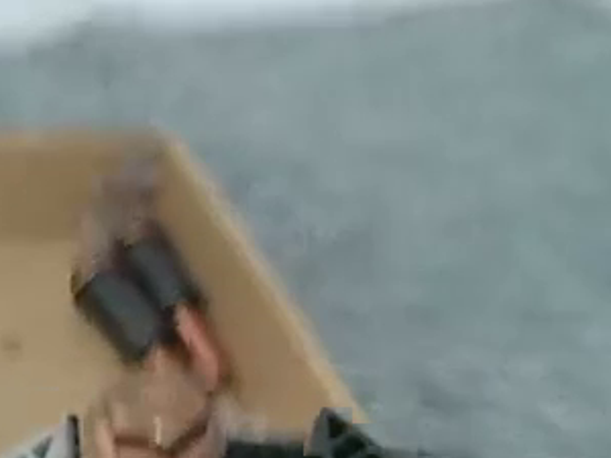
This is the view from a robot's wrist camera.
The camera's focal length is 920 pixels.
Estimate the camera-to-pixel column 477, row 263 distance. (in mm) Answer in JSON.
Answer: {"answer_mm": 421}
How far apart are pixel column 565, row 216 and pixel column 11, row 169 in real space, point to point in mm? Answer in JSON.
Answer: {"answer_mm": 269}
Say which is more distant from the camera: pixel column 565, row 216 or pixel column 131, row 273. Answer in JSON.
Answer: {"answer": "pixel column 565, row 216"}
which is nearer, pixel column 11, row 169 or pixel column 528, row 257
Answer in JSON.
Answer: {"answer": "pixel column 11, row 169"}
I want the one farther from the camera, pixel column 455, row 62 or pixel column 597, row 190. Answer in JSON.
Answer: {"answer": "pixel column 455, row 62"}
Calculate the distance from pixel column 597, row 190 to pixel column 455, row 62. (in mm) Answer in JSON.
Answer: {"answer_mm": 139}
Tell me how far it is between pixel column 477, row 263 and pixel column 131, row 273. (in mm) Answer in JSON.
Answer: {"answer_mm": 168}
